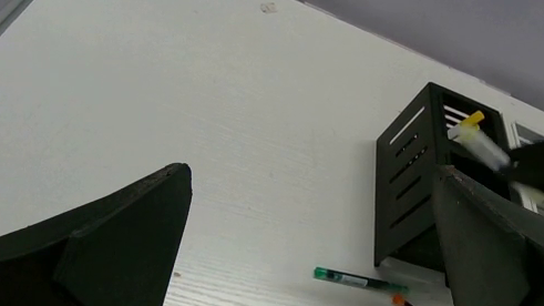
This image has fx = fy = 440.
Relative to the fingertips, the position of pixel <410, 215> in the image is lower.
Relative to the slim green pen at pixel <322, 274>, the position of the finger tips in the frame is higher.
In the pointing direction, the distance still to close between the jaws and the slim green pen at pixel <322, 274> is 9 cm.
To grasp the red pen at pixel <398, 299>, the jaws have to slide right.
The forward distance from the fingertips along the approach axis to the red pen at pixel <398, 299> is 7 cm.
